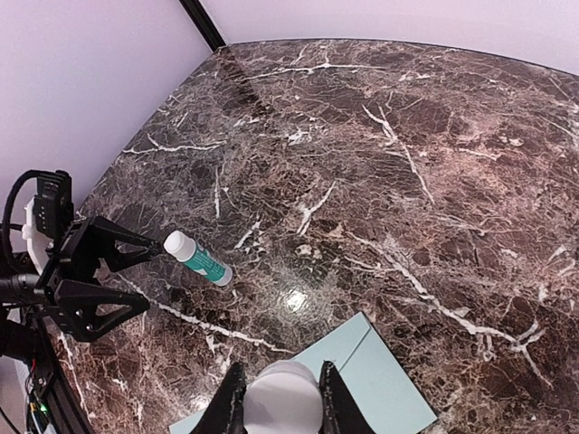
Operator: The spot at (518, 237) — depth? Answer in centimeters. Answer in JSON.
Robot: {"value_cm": 21.6}
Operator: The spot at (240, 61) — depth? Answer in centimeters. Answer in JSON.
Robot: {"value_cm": 57.5}
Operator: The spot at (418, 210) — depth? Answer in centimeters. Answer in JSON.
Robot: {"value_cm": 27.1}
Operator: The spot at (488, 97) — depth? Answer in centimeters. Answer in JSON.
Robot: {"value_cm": 30.0}
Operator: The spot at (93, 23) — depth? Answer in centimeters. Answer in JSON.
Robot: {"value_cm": 47.1}
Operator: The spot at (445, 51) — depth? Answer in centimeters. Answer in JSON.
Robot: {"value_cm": 36.8}
